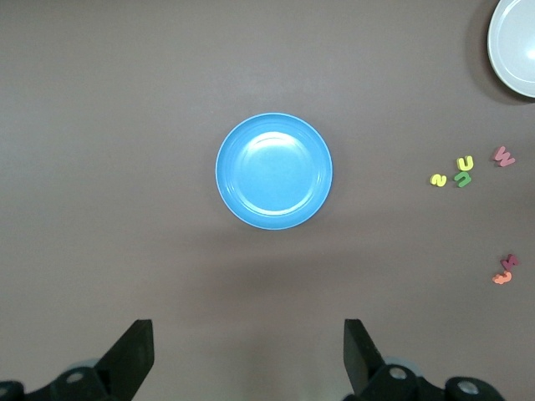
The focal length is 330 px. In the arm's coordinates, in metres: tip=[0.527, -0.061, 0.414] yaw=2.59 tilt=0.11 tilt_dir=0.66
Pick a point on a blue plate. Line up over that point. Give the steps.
Blue plate: at (273, 163)
Where the gripper would land: (273, 194)
Error right in the picture ≈ 0.001 m
Error up in the picture ≈ 0.054 m
Picture right, in the arm's axes = (cos(yaw), sin(yaw)) = (cos(2.59), sin(2.59)) = (-0.852, 0.524)
Picture up, in the arm's axes = (-sin(yaw), cos(yaw)) = (-0.524, -0.852)
Move = error right × picture right + error up × picture up = 0.001 × (-0.852, 0.524) + 0.054 × (-0.524, -0.852) = (-0.029, -0.045) m
Target = tip + move = (0.527, -0.061) + (-0.029, -0.045) = (0.498, -0.106) m
Distance to move = √((-0.029)² + (-0.045)²) = 0.054 m
Lined up before moving (within 0.02 m)? 0.054 ≥ 0.02, so no
